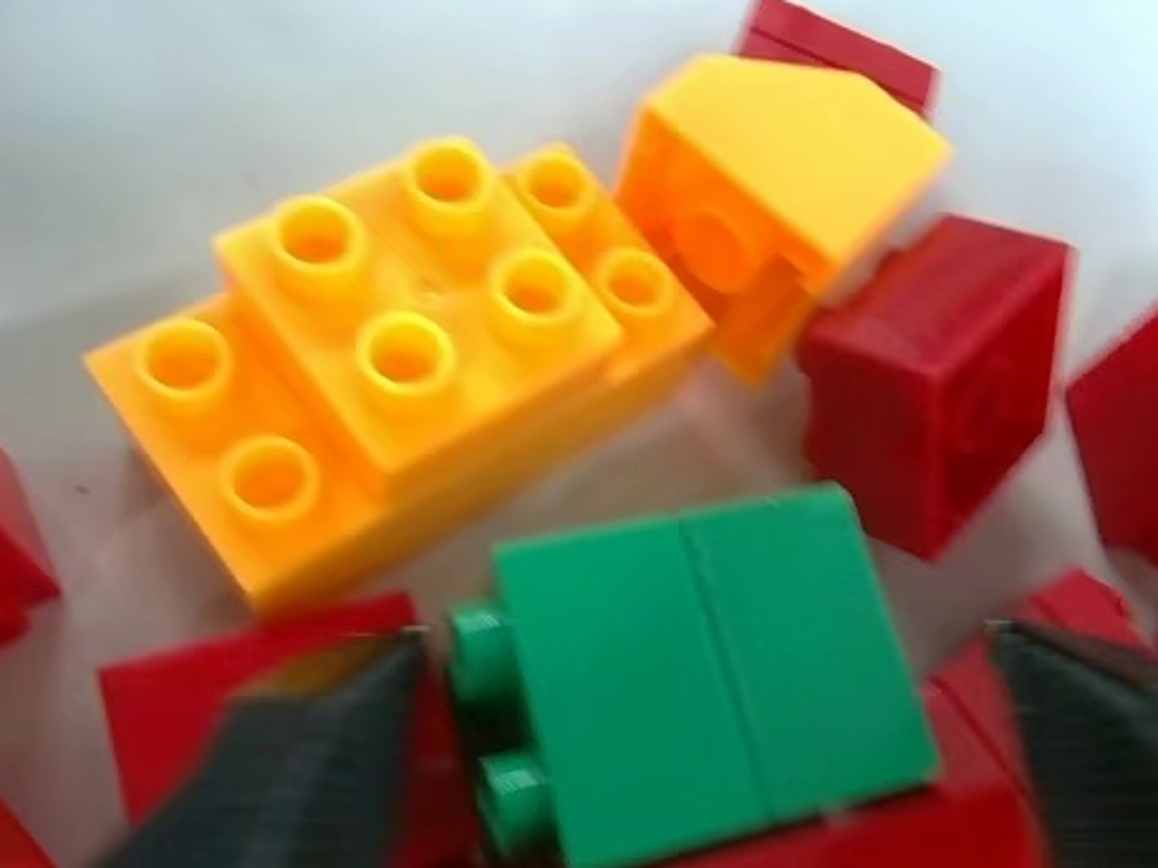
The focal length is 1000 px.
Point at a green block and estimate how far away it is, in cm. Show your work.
Position in the image: (695, 672)
Opposite edges: (505, 722), (889, 626)
Apparent size = √((889 - 505)² + (722 - 626)²) = 396 px
Physical size ≈ 4.0 cm
Depth = focal length × physical size / apparent size = 1000 × 4.0 / 396 = 10.1 cm
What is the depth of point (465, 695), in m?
0.096
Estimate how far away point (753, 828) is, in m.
0.092
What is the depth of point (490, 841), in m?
0.094
